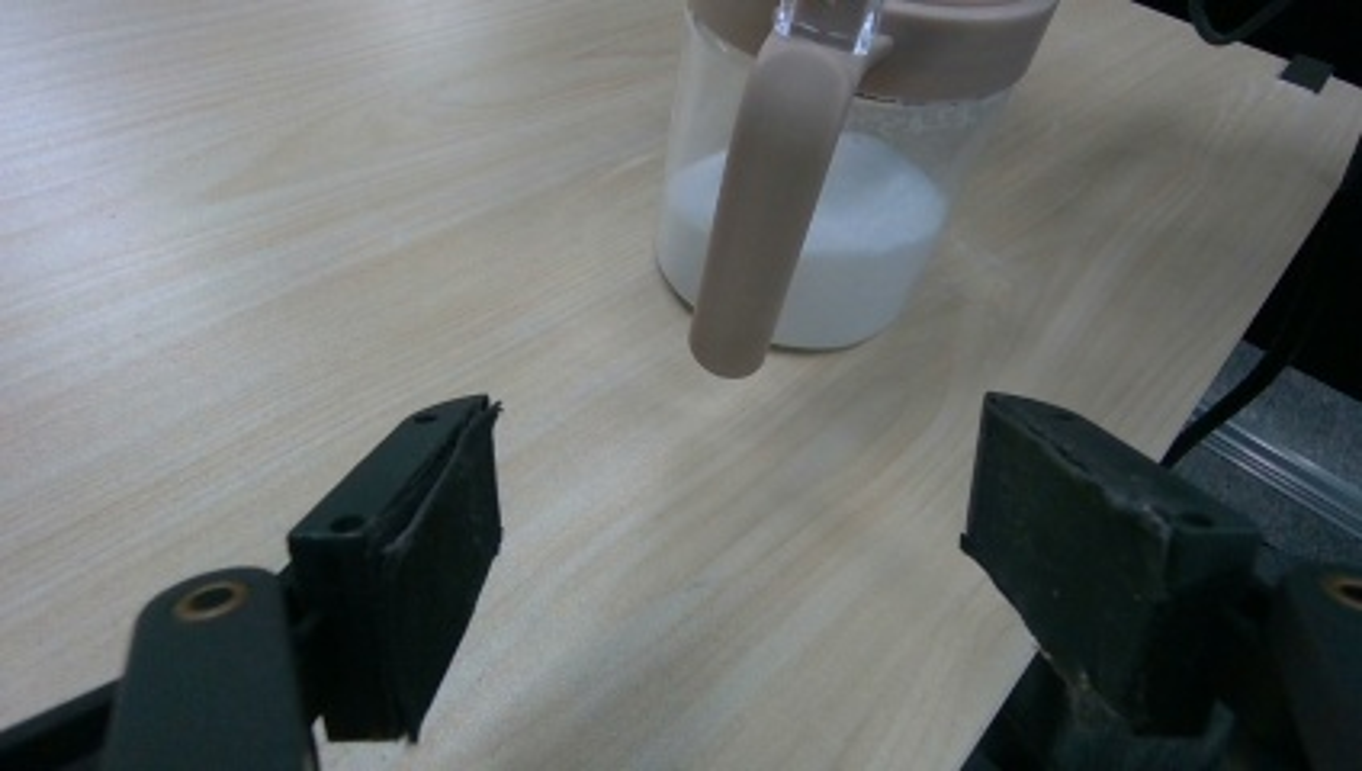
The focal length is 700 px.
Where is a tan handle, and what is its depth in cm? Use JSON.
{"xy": [807, 75], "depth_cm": 11.7}
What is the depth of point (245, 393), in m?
0.167
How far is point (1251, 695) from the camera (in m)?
0.062
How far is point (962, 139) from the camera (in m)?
0.156
